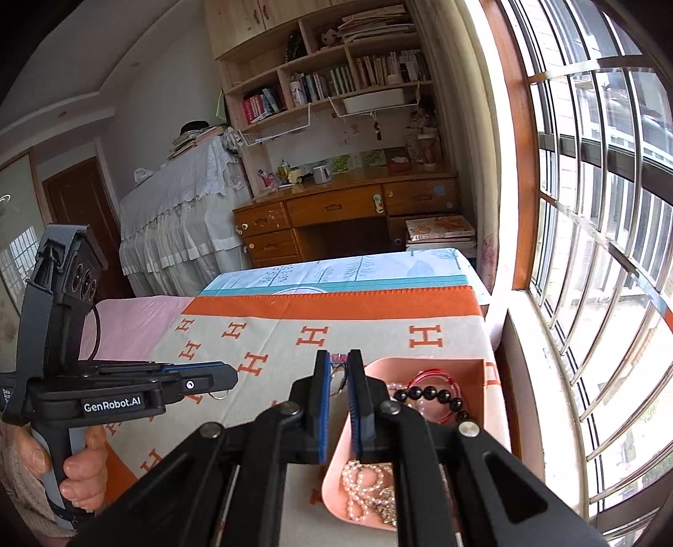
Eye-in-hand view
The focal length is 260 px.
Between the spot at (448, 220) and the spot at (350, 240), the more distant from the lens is the spot at (350, 240).
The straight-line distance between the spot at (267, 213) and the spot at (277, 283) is 83 centimeters.
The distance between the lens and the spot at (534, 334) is 66 centimeters.
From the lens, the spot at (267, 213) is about 129 centimeters away.
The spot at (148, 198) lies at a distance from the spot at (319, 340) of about 206 centimeters.
